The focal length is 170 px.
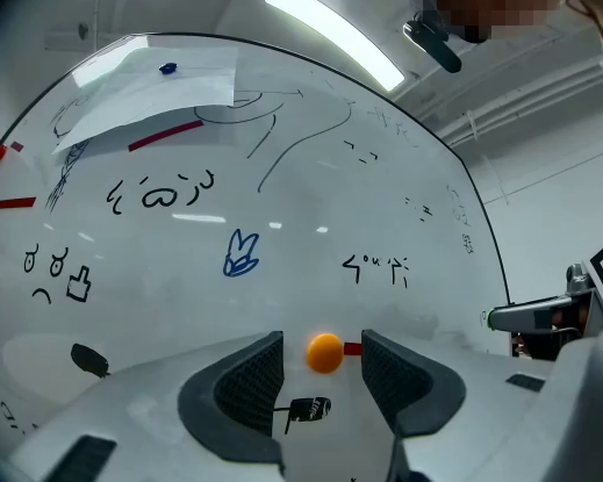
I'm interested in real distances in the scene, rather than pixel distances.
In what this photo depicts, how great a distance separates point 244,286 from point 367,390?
13.8cm

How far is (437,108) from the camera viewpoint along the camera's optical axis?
4.792 ft

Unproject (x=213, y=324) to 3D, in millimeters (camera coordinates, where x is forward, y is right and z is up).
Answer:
(106, -60, -55)

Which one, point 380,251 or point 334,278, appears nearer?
point 334,278

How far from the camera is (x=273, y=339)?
8.5 cm

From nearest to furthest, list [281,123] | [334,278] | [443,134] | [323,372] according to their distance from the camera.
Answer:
1. [323,372]
2. [334,278]
3. [281,123]
4. [443,134]

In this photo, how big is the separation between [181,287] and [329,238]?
12.5cm

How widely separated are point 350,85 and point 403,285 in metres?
0.466

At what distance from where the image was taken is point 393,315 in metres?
0.152

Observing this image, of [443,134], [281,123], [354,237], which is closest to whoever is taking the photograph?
[354,237]

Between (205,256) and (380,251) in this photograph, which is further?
(380,251)

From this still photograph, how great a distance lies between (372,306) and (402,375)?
100 mm

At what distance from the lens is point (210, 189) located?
14.0 cm

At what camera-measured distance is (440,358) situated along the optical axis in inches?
5.92

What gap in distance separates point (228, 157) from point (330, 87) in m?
0.299

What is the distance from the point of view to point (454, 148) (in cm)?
160.1

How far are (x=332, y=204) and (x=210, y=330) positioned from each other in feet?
0.499

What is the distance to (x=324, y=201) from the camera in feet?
0.571

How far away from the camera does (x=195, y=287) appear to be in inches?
4.40

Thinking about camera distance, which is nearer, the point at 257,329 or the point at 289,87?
the point at 257,329

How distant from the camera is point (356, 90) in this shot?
33.9 cm

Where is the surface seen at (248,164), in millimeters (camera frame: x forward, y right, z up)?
(161, -52, 74)

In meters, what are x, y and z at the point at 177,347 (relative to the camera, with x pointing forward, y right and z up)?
(0.093, -0.083, -0.068)
